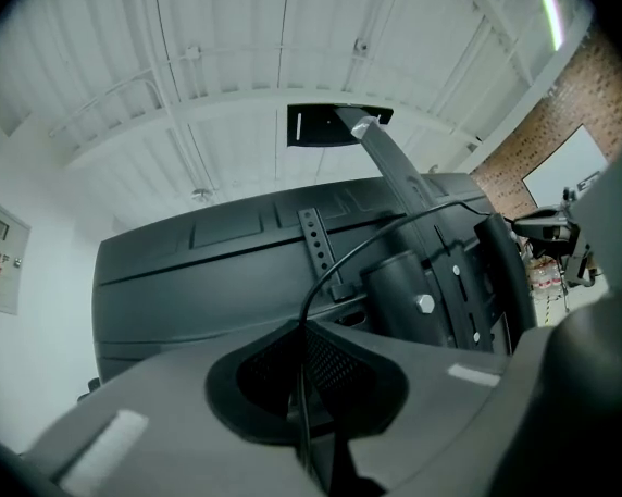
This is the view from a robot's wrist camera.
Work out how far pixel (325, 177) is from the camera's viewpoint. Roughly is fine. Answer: 217 cm.
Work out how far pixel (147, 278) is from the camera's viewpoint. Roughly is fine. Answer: 20 cm.
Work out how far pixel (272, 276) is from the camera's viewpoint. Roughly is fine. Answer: 23 cm.
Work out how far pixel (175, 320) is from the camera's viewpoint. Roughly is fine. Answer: 18 cm.
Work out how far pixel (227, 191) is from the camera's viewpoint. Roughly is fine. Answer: 178 cm.
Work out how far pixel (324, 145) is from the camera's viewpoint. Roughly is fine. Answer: 36 cm.
